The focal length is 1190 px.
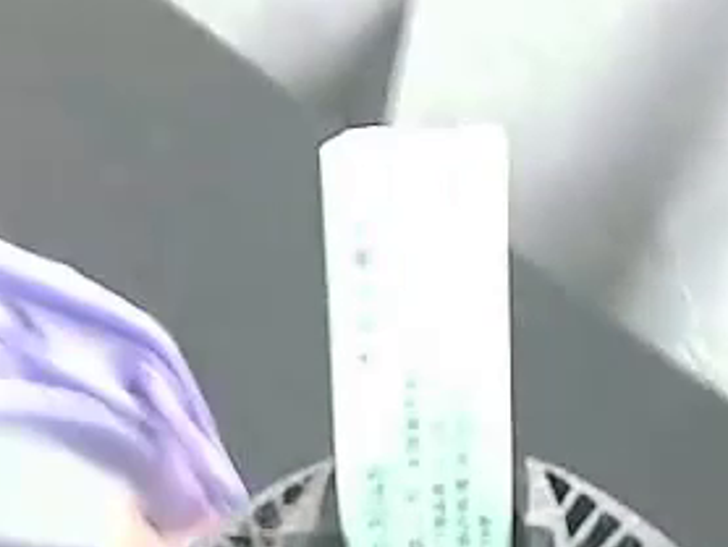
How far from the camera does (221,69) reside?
21.98 inches

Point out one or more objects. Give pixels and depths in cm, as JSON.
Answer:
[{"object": "white stick", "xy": [422, 459], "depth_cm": 12.5}]

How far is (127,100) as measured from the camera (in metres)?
0.526

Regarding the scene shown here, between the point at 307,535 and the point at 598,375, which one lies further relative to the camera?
the point at 598,375

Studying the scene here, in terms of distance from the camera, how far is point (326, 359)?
17.25 inches

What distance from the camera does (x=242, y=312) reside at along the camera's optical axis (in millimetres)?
447

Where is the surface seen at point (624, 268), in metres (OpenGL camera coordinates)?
(0.172, 0.004, -0.769)

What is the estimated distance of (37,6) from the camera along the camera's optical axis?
1.846ft

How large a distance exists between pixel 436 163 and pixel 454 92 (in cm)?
60.9

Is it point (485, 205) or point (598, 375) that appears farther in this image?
point (598, 375)

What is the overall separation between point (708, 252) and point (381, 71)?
25.0 centimetres

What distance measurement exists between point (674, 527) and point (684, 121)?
0.348 meters

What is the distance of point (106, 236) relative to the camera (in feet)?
1.515

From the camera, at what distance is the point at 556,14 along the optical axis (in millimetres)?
659

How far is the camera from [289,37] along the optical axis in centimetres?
79.3

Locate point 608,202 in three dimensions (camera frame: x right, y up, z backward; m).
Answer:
(0.154, 0.045, -0.737)

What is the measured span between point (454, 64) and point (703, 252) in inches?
7.43
